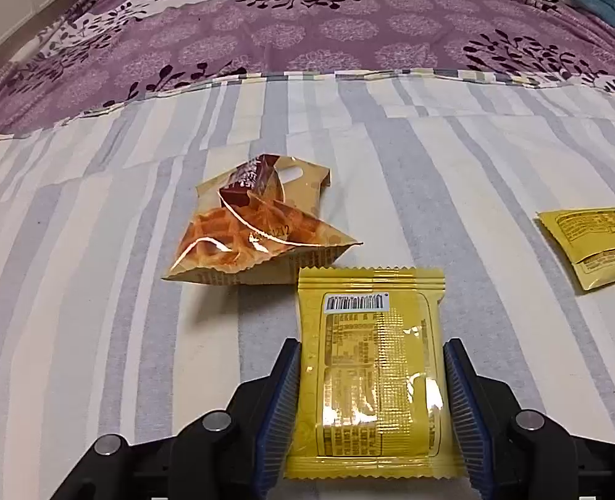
[request] Does the photo show a grey-striped sheet? Yes or no?
[reply] yes
[request] Locate the purple floral cover and estimate the distance from the camera (mm).
[reply] x=342, y=22, 559 mm
[request] In the actual world, the orange waffle bag at x=258, y=240 is how far from the point at x=61, y=323?
[reply] around 129 mm
[request] Give a pixel on a flat yellow snack packet, and its distance along the optical axis in mm.
[reply] x=371, y=376, 109 mm
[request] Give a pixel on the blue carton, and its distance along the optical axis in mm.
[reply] I can't tell, because I don't see any blue carton.
